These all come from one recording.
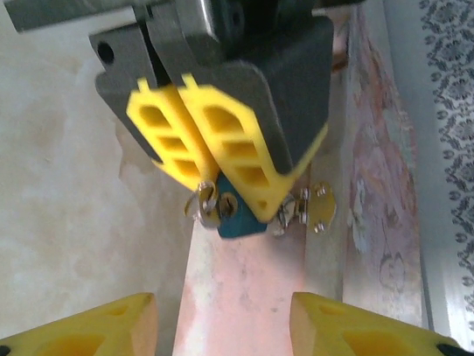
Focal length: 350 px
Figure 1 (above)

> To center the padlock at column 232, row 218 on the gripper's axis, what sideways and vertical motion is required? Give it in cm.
0.3 right; 0.7 up
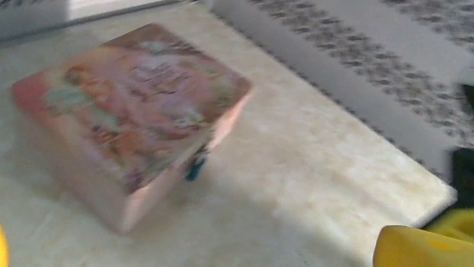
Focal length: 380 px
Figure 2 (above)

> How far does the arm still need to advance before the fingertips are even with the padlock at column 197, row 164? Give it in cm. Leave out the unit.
29.5
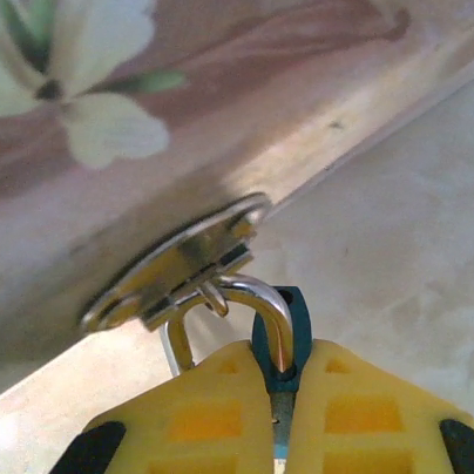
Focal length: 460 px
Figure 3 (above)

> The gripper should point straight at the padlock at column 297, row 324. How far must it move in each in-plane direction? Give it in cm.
0.5 right; 1.3 up
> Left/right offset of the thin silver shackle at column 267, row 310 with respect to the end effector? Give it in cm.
0.1 left
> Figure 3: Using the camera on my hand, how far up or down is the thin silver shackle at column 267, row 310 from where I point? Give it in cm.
2.0 up
